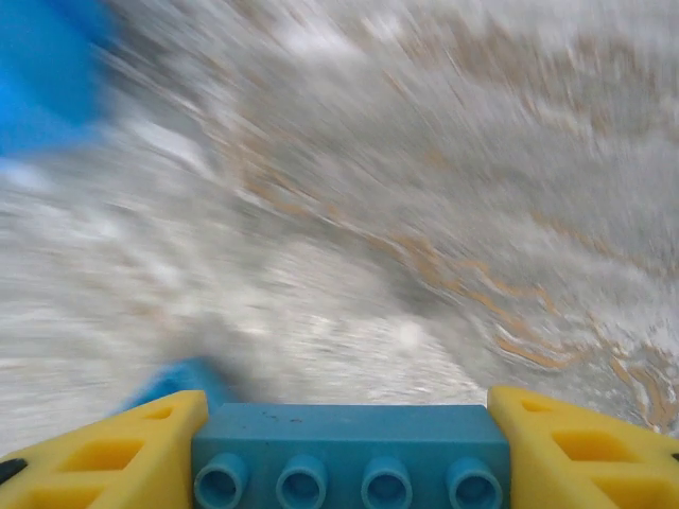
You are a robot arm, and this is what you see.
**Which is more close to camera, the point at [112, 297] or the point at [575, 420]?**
The point at [575, 420].

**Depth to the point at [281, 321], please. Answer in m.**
0.174 m.

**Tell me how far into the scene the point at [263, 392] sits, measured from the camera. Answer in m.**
0.171 m.

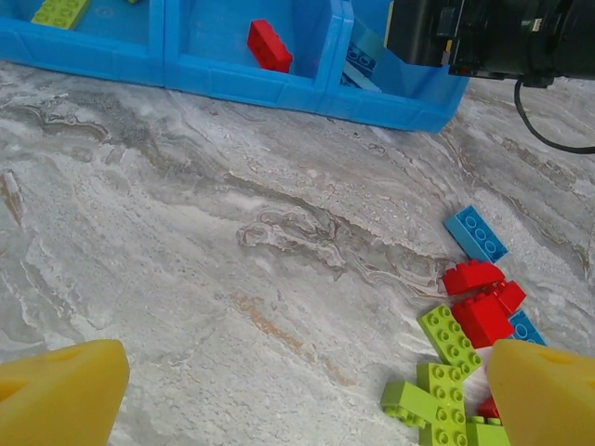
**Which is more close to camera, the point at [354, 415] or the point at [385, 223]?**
The point at [354, 415].

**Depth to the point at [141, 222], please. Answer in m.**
0.309 m.

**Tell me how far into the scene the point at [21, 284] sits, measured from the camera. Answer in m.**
0.264 m.

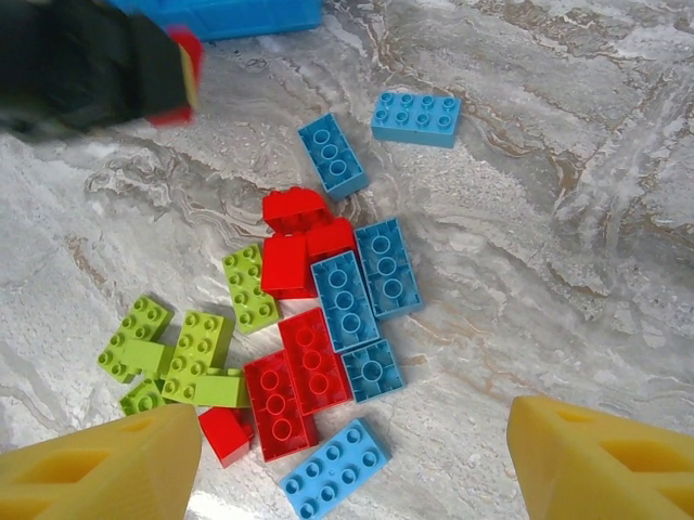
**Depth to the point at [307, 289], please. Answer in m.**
0.293 m.

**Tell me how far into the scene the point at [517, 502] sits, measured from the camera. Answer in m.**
0.244 m.

